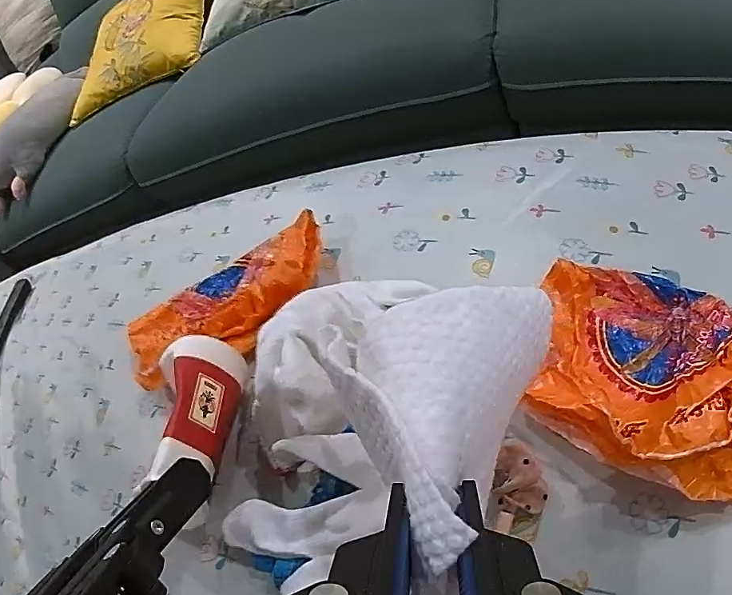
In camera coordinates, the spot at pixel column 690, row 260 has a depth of 212 mm.
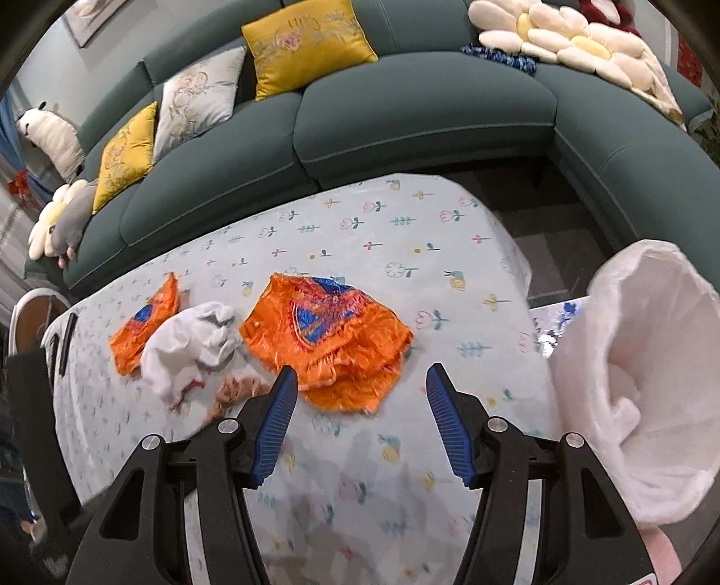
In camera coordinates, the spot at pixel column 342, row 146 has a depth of 570 mm.
